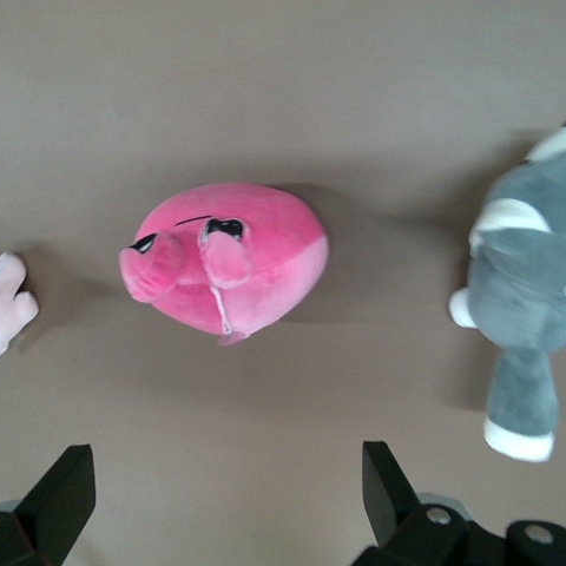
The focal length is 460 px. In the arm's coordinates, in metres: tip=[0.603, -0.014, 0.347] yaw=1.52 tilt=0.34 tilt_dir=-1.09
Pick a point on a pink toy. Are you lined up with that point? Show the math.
Pink toy: pixel (225, 256)
Where the gripper would land: (342, 251)
Error right in the image ≈ -0.060 m
Error up in the image ≈ 0.033 m
Image right, in the arm's axes = (cos(yaw), sin(yaw)) = (cos(1.52), sin(1.52)) = (0.051, 0.999)
Image up, in the arm's axes = (-sin(yaw), cos(yaw)) = (-0.999, 0.051)
Move = error right × image right + error up × image up = -0.060 × (0.051, 0.999) + 0.033 × (-0.999, 0.051) = (-0.036, -0.058) m
New position = tip + move = (0.603, -0.014) + (-0.036, -0.058) = (0.567, -0.072) m
Length of the move = √((-0.036)² + (-0.058)²) = 0.068 m
Lined up (within 0.02 m)? 0.068 ≥ 0.02, so no
